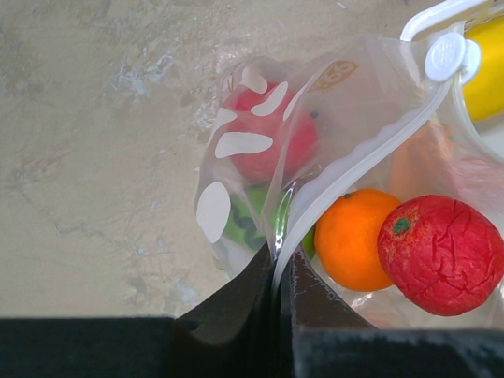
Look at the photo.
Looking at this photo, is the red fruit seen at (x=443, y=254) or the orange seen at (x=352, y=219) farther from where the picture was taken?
orange
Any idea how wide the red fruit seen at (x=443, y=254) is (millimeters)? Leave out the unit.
65
